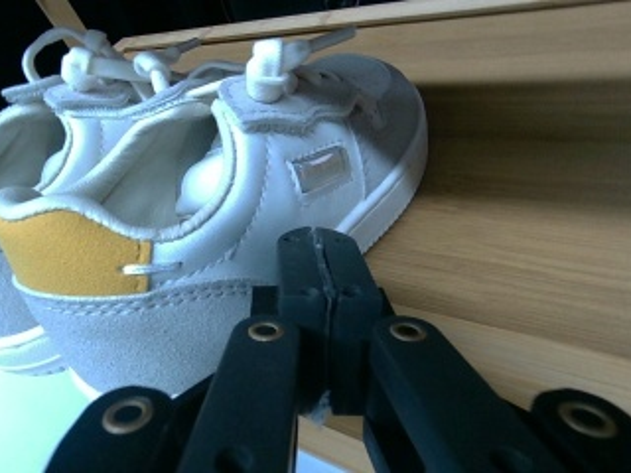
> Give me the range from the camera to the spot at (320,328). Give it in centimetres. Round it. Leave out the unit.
8
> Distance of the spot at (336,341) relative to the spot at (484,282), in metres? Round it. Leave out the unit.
0.07
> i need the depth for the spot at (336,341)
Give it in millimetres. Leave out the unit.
77
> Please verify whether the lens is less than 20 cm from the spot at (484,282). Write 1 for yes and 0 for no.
1
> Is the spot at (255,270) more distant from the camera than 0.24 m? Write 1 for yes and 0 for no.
0
